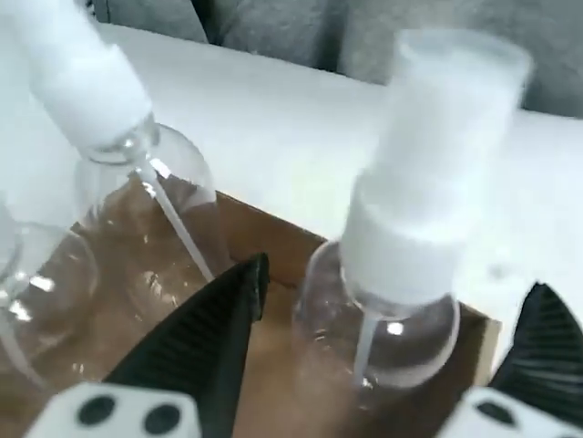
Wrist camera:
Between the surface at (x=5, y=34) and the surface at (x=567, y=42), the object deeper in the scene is the surface at (x=5, y=34).
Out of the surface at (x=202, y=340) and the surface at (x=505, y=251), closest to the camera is the surface at (x=202, y=340).
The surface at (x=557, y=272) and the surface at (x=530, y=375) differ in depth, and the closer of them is the surface at (x=530, y=375).
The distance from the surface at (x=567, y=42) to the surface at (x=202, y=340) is 24.1 cm.
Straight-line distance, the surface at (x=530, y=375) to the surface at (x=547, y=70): 21.8 cm.
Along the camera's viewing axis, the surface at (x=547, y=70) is 23.8 cm out.
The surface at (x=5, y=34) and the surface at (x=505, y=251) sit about 36.3 cm from each other.
